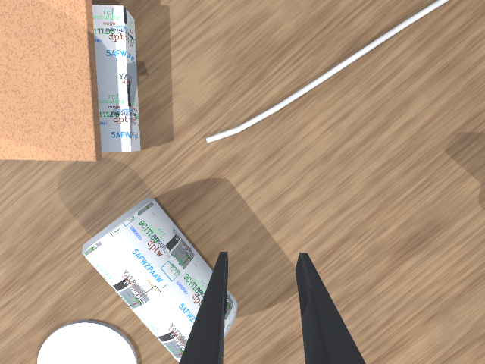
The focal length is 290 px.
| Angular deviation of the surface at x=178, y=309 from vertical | 77 degrees |
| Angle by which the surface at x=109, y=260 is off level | 13 degrees |
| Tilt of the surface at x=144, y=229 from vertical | 46 degrees |
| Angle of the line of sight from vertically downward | 8 degrees |
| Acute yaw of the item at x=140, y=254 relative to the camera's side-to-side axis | 53 degrees |
